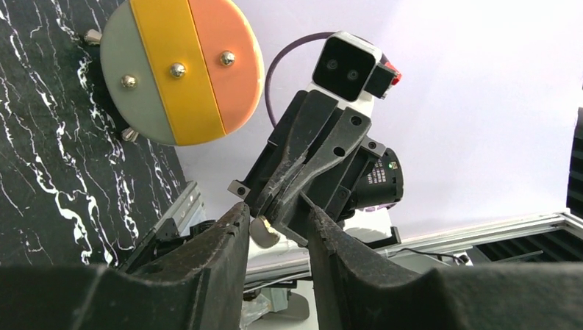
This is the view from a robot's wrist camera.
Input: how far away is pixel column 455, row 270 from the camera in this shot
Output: From the viewpoint of this photo, pixel column 455, row 270 is 1.3 in away.
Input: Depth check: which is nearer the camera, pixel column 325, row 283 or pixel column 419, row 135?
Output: When pixel column 325, row 283 and pixel column 419, row 135 are compared by distance to the camera, the closer is pixel column 325, row 283.
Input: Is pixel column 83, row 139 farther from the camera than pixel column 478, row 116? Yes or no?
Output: No.
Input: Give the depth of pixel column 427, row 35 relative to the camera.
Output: In camera coordinates, pixel column 427, row 35 has a depth of 27.6 in.
